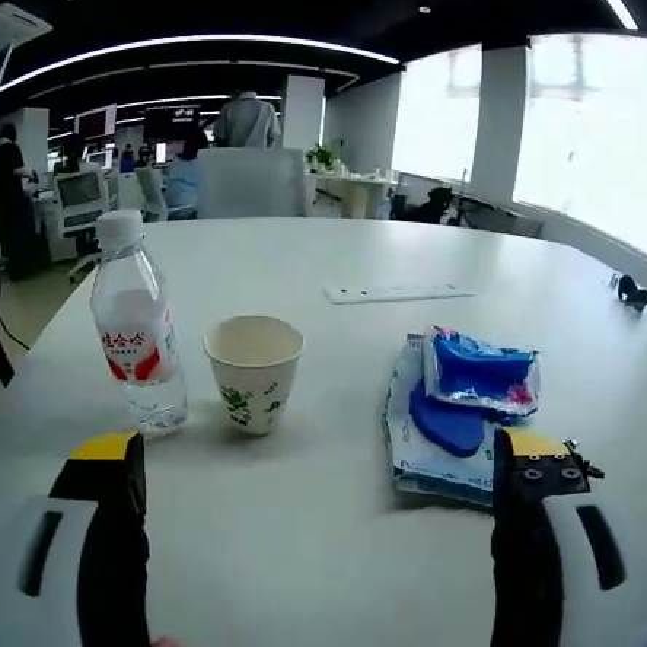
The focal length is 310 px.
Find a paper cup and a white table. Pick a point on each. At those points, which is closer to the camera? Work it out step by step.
Paper cup: at (254, 370), depth ~ 19.8 cm
White table: at (295, 531), depth ~ 16.7 cm
Comparison: 16.7 < 19.8
Closer to the camera: white table
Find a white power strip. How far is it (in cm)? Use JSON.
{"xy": [397, 293], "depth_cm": 51.2}
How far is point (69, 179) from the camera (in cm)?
175.1
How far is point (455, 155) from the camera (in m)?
2.936
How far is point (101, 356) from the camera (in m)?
0.302
